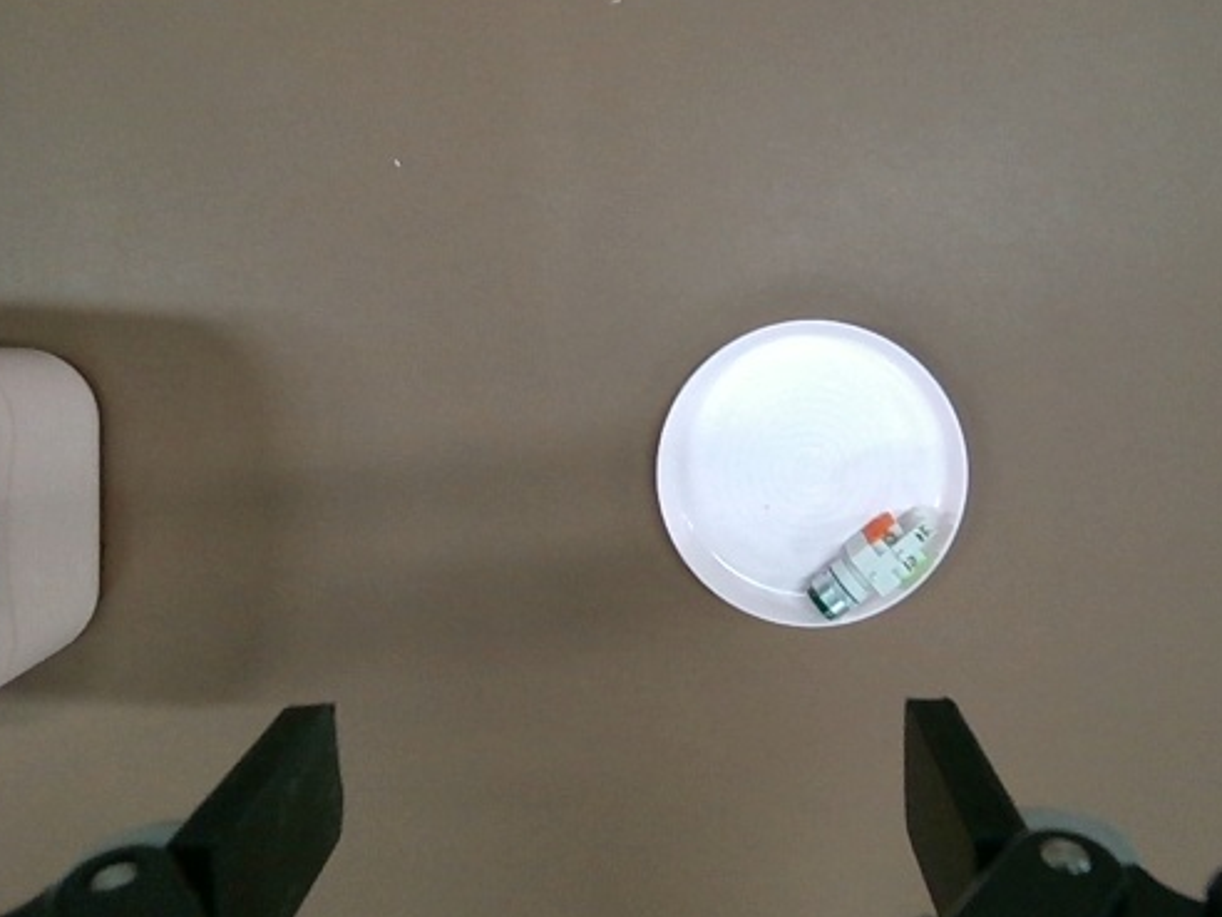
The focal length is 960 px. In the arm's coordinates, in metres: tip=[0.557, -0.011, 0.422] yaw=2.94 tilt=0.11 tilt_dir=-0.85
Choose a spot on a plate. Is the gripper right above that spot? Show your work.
Plate: pixel (810, 428)
Spot straight below the gripper: (724, 432)
Error right in the picture ≈ 0.053 m
Error up in the picture ≈ 0.002 m
Picture right, in the arm's axes = (cos(yaw), sin(yaw)) = (cos(2.94), sin(2.94)) = (-0.980, 0.200)
Picture up, in the arm's axes = (-sin(yaw), cos(yaw)) = (-0.200, -0.980)
Move = error right * picture right + error up * picture up = 0.053 * (-0.980, 0.200) + 0.002 * (-0.200, -0.980) = (-0.052, 0.009) m
New position = tip + move = (0.557, -0.011) + (-0.052, 0.009) = (0.505, -0.002) m
Length of the move = sqrt((-0.052)^2 + 0.009^2) = 0.053 m
Lined up (within 0.02 m)? 0.053 >= 0.02, so no
